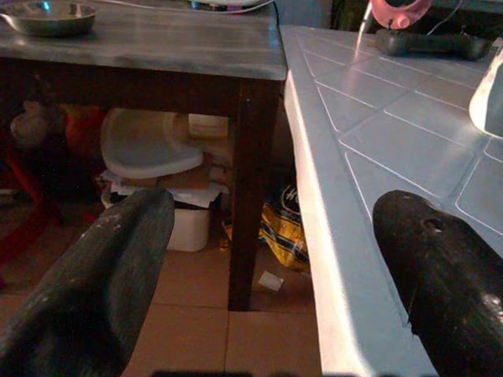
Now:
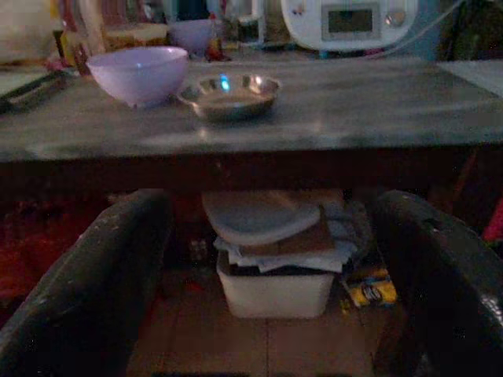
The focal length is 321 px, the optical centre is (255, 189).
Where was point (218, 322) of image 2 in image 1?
hidden
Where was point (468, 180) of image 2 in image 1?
[233, 108]
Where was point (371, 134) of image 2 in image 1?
[140, 57]
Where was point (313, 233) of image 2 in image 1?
[192, 174]
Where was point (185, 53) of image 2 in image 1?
out of view
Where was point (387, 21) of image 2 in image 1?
out of view
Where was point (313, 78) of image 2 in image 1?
[158, 20]
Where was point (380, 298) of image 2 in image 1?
hidden
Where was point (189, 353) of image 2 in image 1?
hidden
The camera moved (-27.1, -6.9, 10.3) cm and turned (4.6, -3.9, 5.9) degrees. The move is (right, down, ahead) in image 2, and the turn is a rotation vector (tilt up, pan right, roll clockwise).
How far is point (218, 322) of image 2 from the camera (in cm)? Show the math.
Same point in image 1: hidden, so can't triangulate
Depth: about 90.8 cm
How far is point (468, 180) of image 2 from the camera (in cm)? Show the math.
Same point in image 1: (233, 108)
Lens distortion: small
Corrected for the turn = (233, 108) rotated by (-4.6, 3.9, -5.9) degrees = (248, 137)
Shift in x = 248 - 468 = -220 px
Pixels from centre = 248 - 255 = -7 px
Depth = (focal length * move right - pixels from centre * move ahead) / shift = (321 * (-27.1) - (-7) * 10.3) / (-220) = (-8699.1 - (-72.1)) / (-220) = -8627 / (-220) = 39.2 cm
